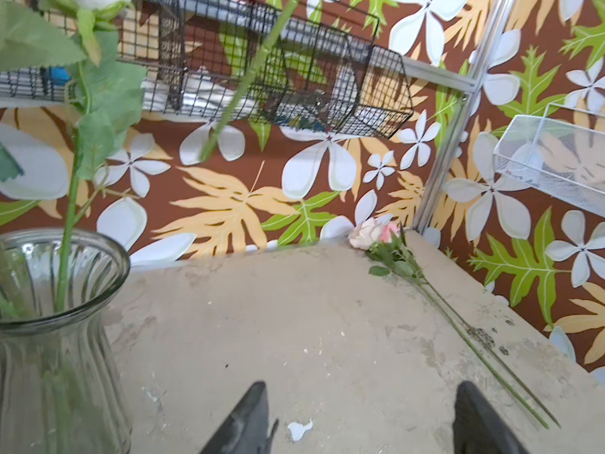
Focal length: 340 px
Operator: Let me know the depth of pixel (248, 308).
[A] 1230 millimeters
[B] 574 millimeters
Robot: [B] 574 millimeters
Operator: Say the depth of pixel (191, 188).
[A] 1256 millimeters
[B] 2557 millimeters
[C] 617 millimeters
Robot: [C] 617 millimeters
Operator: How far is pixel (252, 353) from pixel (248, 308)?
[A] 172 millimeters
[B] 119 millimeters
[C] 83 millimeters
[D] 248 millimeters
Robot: [C] 83 millimeters
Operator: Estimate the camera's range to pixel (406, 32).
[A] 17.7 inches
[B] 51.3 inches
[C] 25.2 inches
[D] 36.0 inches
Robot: [C] 25.2 inches
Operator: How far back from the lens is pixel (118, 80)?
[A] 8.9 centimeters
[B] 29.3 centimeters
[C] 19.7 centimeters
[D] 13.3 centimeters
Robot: [B] 29.3 centimeters
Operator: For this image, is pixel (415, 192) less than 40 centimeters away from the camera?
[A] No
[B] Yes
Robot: [A] No
